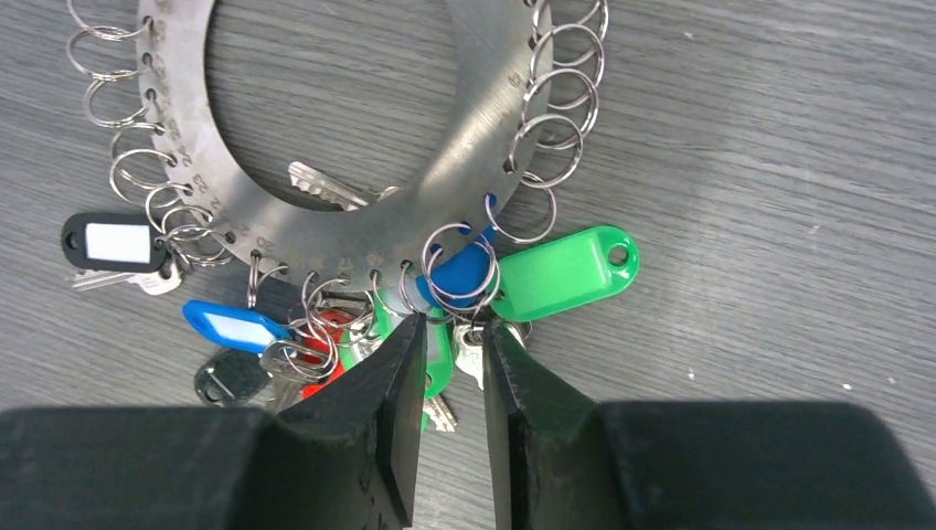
Q1. Is this statement false or true: the green tag @ (x=560, y=275) is not to the left of the blue tag @ (x=235, y=328)?
A1. true

Q2. Is the green tag @ (x=560, y=275) the wrong answer to 'which is more to the right in this image, the green tag @ (x=560, y=275) or the blue tag @ (x=235, y=328)?'
A2. no

Q3. If this photo were flipped left-to-right, on which side would the black-tagged key @ (x=108, y=240) appear, right or left?
A3. right

